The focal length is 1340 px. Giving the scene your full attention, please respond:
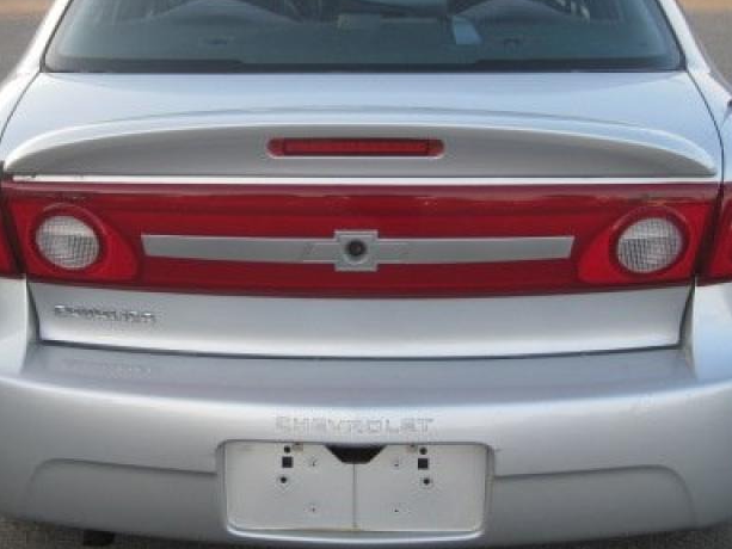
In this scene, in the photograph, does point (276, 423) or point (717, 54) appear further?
point (717, 54)

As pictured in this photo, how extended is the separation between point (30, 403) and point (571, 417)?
1047 millimetres

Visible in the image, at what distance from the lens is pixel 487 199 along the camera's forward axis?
2577 millimetres

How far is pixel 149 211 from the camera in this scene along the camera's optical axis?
2609 millimetres

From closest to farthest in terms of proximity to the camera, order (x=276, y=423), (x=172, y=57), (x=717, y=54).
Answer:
1. (x=276, y=423)
2. (x=172, y=57)
3. (x=717, y=54)

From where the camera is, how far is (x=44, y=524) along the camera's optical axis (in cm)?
307

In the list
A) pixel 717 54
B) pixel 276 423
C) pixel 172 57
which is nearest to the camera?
pixel 276 423

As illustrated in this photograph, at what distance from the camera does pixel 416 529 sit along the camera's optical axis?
8.55 ft

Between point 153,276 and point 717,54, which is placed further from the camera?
point 717,54

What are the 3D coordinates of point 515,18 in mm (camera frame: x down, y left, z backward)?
(-639, -372, -3334)

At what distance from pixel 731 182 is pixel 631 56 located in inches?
22.9

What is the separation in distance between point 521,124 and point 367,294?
0.45 metres

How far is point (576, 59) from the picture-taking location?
311 centimetres

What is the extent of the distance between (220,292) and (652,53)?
1.24 meters

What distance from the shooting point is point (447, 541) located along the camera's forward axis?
2615 mm

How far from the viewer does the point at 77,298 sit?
8.84 ft

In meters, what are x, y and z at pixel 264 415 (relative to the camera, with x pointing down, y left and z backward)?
(0.27, 0.19, -2.51)

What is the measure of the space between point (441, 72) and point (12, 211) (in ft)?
3.29

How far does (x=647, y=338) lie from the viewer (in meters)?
2.71

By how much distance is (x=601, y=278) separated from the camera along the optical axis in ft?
8.72

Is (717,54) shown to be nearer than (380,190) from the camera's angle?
No

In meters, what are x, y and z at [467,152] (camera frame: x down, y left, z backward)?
(-0.24, -0.20, -2.58)

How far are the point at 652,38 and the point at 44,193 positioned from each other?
1.52 metres
